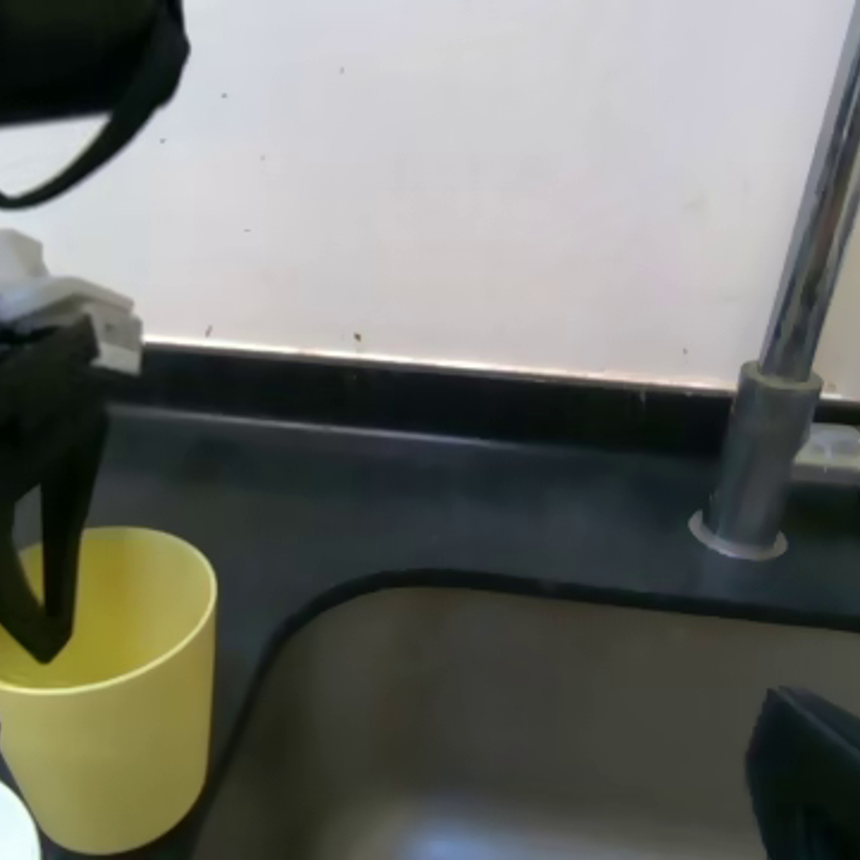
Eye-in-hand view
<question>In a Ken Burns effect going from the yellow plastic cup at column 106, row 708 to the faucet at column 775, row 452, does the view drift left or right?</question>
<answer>Right</answer>
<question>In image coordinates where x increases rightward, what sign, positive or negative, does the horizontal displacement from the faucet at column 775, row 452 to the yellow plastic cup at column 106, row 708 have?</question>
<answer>Negative</answer>
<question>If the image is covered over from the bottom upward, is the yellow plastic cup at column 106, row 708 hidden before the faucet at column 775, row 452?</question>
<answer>Yes</answer>
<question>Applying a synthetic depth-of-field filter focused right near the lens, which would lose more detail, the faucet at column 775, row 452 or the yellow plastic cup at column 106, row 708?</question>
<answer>The faucet</answer>
